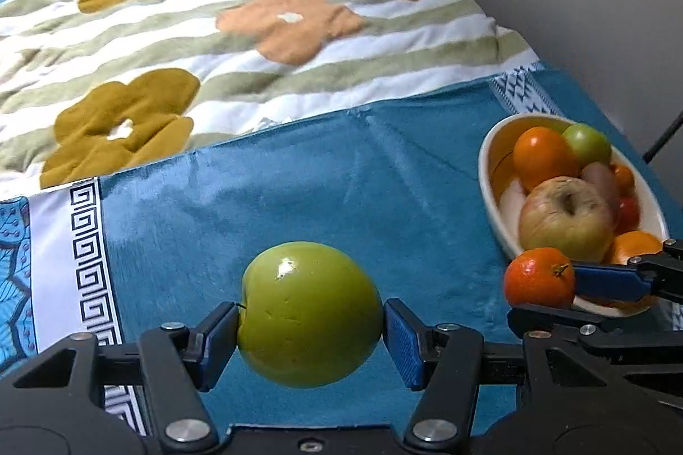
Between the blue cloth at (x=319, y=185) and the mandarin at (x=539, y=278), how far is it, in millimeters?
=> The distance is about 186 millimeters.
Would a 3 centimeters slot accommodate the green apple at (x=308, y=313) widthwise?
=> no
